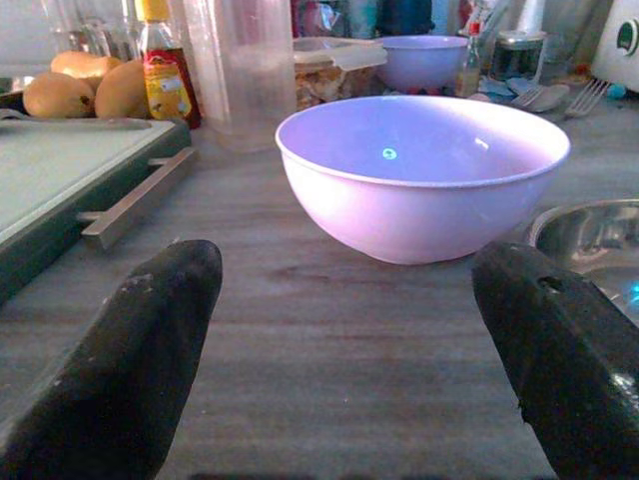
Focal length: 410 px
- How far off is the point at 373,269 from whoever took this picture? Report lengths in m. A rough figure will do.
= 0.20
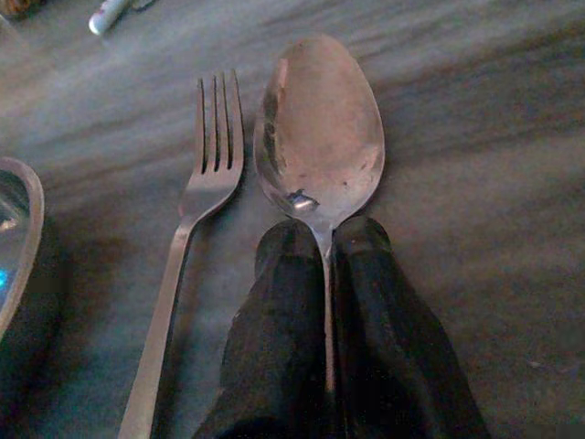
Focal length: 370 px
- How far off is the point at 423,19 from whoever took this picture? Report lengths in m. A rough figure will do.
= 0.13
